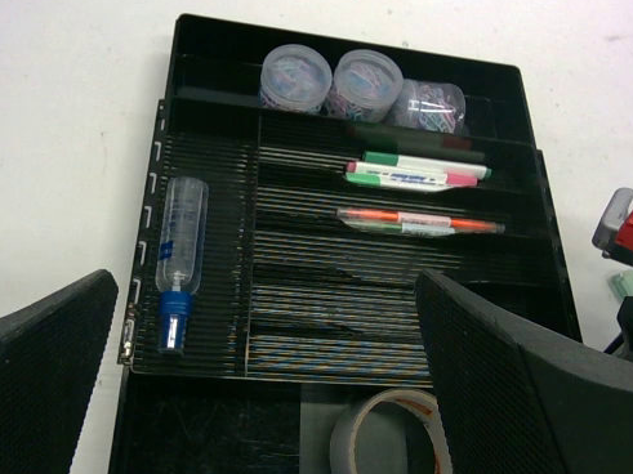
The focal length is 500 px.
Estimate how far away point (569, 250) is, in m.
0.463
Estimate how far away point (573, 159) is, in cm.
51.0
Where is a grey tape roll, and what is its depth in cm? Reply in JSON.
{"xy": [395, 457], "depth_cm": 36.0}
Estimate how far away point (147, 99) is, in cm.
44.7
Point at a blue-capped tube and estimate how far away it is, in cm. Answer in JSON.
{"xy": [175, 251], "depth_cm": 36.2}
